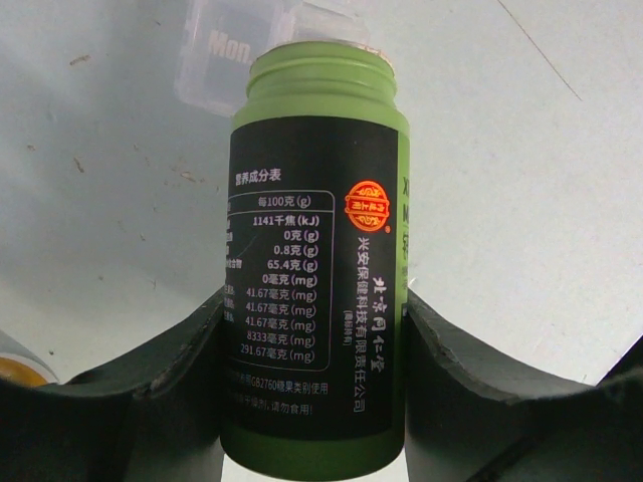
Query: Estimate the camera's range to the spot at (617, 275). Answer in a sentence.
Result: The picture puts the spot at (617, 275) at a depth of 0.182 m.
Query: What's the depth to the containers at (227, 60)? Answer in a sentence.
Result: Seen from the camera, the containers at (227, 60) lie at a depth of 0.158 m.
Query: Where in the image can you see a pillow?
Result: The camera can't see the pillow from here.
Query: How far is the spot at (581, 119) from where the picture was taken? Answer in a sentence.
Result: As far as I can tell, the spot at (581, 119) is 0.172 m from the camera.
